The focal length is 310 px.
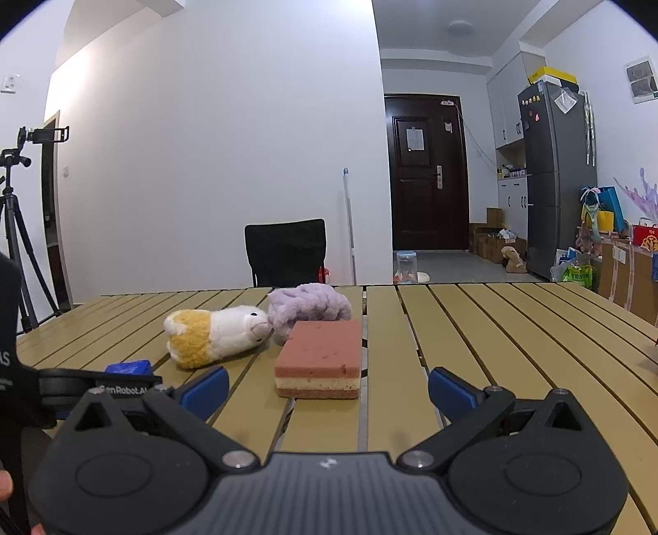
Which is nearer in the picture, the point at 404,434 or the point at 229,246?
the point at 404,434

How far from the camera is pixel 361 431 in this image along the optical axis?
0.205 metres

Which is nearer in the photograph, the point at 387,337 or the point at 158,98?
the point at 387,337

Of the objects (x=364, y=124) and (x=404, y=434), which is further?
(x=364, y=124)

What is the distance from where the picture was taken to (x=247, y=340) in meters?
0.317

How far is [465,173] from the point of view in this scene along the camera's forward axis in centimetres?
351.9

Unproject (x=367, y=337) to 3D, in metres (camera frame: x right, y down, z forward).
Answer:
(0.044, 0.047, 0.362)

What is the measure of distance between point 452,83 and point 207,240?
3763mm

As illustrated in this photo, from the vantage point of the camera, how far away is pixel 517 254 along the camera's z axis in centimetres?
262.9

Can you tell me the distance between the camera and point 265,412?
232 millimetres

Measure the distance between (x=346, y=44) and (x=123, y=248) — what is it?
2080 mm

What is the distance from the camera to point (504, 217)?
3.404 m

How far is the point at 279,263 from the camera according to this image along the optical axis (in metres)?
1.313

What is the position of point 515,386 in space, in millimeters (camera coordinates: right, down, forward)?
(165, 79, 230)

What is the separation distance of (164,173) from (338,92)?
1.232m

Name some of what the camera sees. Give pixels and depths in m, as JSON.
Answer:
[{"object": "black chair", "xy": [286, 251], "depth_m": 1.296}, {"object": "lilac cloth", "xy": [309, 309], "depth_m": 0.337}, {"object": "tissue pack", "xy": [128, 366], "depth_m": 0.251}]

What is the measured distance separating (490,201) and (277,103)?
321.2 centimetres

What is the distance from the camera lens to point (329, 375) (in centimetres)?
23.7
